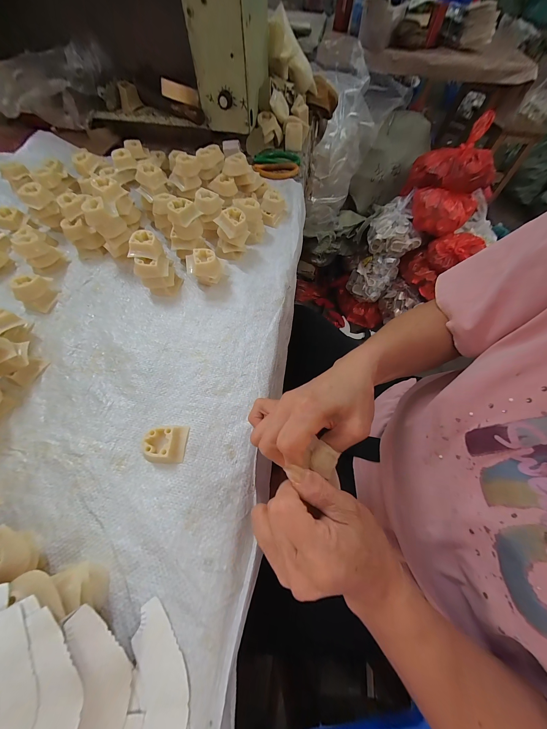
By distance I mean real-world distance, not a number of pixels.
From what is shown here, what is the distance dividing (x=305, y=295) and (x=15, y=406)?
1.164 meters

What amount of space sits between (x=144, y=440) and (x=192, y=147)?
0.717 m

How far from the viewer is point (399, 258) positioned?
106.2cm

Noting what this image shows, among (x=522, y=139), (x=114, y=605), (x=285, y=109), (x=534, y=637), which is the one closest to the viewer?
(x=534, y=637)

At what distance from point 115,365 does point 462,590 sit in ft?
1.389

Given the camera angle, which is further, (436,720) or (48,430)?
(48,430)

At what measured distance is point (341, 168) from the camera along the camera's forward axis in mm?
928

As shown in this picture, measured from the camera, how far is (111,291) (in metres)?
0.363

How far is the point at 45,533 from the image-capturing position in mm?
225

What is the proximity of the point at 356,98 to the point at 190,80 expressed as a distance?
0.716 metres

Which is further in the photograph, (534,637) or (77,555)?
(77,555)

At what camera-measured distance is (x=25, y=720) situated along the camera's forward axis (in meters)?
0.142

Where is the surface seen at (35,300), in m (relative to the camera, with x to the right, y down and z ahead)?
(-0.328, -0.088, 0.333)

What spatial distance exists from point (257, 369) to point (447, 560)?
0.258 meters

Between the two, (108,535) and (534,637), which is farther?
(108,535)

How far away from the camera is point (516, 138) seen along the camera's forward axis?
1363 millimetres

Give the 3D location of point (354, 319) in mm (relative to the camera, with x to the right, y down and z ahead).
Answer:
(409, -225, 1220)

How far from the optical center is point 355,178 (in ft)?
3.458

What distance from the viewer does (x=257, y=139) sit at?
53.9 cm

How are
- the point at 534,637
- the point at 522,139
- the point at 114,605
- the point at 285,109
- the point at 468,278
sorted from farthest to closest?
the point at 522,139
the point at 285,109
the point at 468,278
the point at 114,605
the point at 534,637

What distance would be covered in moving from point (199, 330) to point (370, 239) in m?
1.066

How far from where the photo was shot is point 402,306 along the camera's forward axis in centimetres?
106.5

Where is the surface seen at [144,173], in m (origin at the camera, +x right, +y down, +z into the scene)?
(-0.202, -0.298, 0.378)
